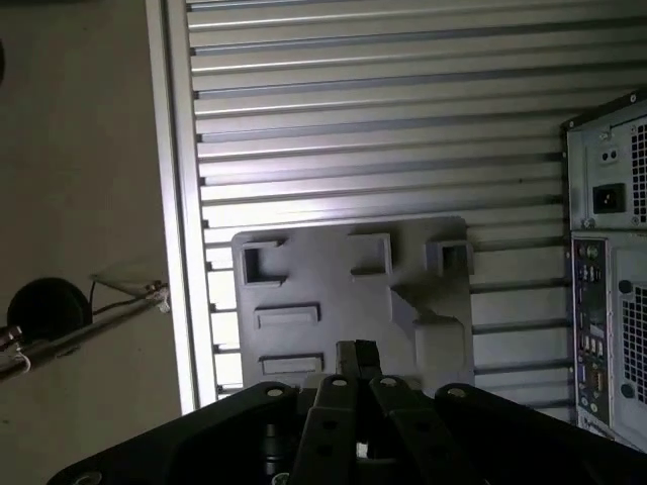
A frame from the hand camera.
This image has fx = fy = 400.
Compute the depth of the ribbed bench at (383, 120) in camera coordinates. 36.8cm
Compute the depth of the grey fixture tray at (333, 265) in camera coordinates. 36.6cm
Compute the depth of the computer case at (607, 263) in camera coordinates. 31.8cm
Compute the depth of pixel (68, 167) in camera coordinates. 114.2cm
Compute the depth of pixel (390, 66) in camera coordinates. 36.5cm
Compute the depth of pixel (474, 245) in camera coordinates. 37.4cm
